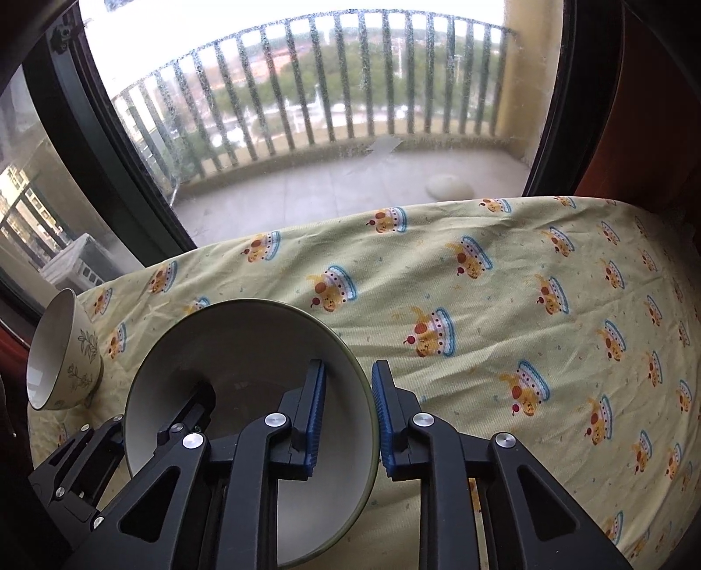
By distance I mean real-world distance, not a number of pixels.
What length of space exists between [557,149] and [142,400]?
2.122 feet

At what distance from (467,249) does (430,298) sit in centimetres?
6.0

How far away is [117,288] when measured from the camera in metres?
0.24

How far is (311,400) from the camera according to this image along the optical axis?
0.09 meters

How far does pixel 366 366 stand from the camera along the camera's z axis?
0.571 ft

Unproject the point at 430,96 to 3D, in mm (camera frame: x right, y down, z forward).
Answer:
(123, -305, 304)

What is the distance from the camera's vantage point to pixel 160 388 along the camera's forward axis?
115mm

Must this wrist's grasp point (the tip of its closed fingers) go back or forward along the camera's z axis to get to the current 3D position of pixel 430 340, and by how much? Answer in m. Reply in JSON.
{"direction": "forward", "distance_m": 0.050}

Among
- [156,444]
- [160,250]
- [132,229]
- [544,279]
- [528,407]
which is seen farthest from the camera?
[160,250]

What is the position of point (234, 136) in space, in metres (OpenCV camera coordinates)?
(-0.173, -0.249, 0.327)

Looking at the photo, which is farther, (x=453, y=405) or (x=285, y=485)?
(x=453, y=405)

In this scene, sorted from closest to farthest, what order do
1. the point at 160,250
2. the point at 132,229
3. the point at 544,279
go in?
the point at 544,279 < the point at 132,229 < the point at 160,250

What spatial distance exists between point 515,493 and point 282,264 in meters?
0.22

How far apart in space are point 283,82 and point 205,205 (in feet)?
0.85

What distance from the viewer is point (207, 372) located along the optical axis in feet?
0.43

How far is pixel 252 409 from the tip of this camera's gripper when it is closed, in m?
0.06

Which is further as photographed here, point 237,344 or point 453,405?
point 453,405

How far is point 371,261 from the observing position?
217 mm

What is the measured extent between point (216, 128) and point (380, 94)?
0.811 feet

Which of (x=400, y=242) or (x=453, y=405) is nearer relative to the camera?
(x=453, y=405)

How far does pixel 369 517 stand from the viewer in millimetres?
124

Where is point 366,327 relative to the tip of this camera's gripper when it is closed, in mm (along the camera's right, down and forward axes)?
(12, -18, 59)

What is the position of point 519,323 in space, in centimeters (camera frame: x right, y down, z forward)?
(13.1, 1.7, 17.6)

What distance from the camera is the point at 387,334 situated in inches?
7.27

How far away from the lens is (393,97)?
12.09 inches

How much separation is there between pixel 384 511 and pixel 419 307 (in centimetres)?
14.2

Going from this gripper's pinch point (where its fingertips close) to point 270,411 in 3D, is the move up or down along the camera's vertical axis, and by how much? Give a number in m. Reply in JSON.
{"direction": "down", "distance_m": 0.024}
